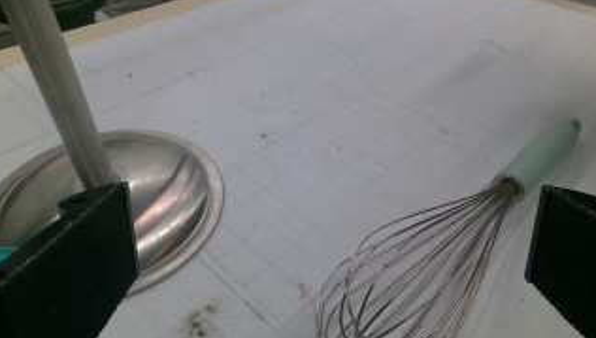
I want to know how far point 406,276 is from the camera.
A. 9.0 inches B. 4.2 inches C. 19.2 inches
A

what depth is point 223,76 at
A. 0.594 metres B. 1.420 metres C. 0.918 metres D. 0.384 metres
D

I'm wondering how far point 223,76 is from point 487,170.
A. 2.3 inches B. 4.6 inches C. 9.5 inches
C

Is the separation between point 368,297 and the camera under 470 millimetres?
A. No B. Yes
B

